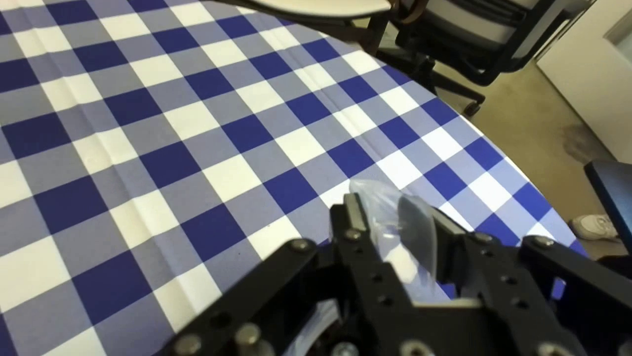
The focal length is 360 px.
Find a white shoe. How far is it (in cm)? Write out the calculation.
Pixel: (591, 226)
Edges: (593, 214), (593, 240)
Apparent size = 240 − 214 = 26 px
True size ≈ 11.3 cm
Depth = focal length × true size ÷ apparent size = 360 × 11.3 ÷ 26 = 156.5 cm
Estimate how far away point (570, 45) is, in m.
2.145
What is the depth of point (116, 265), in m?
0.293
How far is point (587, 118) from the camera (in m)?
2.073
